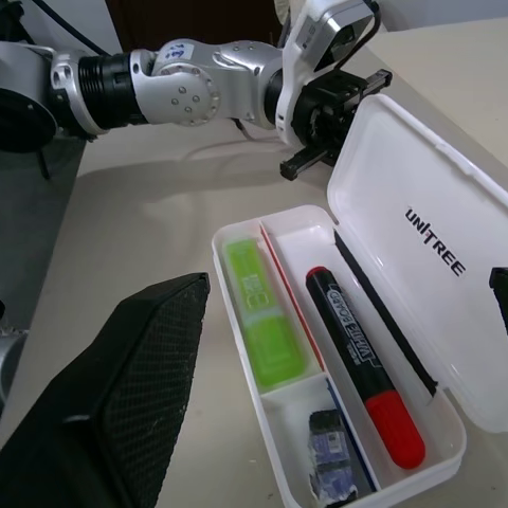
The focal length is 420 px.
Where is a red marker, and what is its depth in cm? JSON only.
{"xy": [383, 402], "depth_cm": 19.8}
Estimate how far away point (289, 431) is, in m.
0.200
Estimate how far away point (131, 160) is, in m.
0.403
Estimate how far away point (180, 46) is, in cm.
32.2
